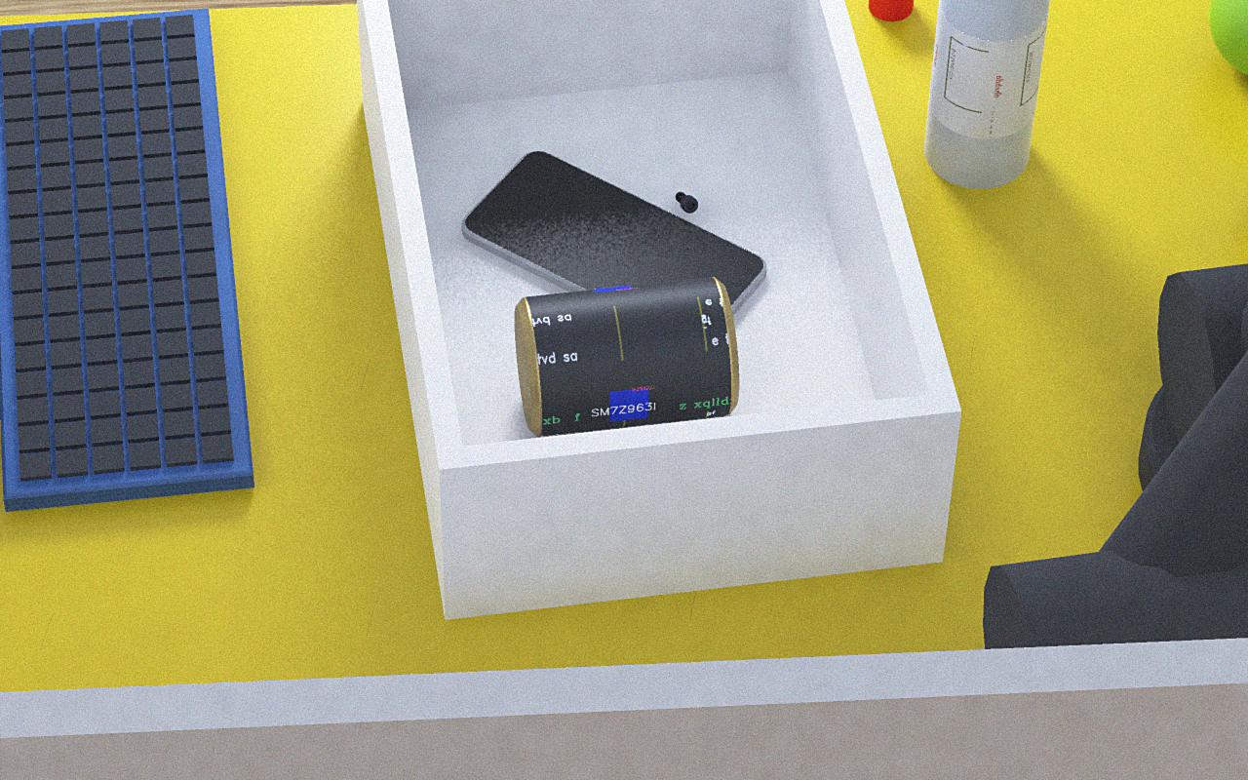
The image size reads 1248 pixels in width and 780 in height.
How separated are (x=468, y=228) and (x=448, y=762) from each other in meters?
0.77

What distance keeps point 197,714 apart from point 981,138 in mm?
882

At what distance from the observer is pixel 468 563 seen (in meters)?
1.89

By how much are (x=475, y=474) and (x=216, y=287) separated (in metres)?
0.28

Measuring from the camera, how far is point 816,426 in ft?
6.08

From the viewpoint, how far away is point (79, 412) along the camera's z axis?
1986mm

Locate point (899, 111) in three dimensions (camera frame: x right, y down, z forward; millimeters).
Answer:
(159, -160, 2167)

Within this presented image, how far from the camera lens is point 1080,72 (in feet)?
7.19

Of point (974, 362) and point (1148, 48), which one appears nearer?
point (974, 362)

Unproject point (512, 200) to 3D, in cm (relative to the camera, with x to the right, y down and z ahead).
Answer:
(-6.2, -10.6, 210.1)

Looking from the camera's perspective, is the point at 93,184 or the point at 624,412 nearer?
the point at 624,412

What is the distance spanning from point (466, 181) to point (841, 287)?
0.22 metres

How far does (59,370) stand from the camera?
2.01 metres

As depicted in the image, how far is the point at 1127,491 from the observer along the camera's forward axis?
1.98 metres

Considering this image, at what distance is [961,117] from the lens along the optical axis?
2089mm

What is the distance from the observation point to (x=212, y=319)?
2.03 meters

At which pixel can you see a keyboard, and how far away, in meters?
(116,265), 2.056 meters

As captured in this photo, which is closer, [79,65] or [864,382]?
[864,382]

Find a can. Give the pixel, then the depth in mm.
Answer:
(626,356), 1950 mm
